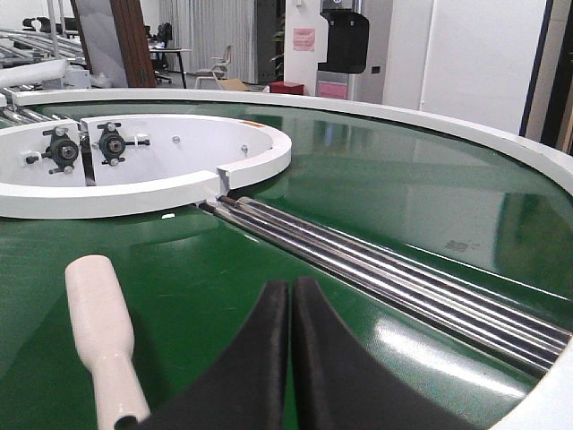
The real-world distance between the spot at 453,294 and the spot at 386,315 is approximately 8.9 cm.
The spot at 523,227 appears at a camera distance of 63.1 cm.
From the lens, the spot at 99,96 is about 157.8 cm away.
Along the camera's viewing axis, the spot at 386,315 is 42.7 cm out.
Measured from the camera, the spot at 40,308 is 42.0 cm away.
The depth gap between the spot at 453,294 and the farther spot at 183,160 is 68.6 cm.
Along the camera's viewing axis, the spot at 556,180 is 83.7 cm out.
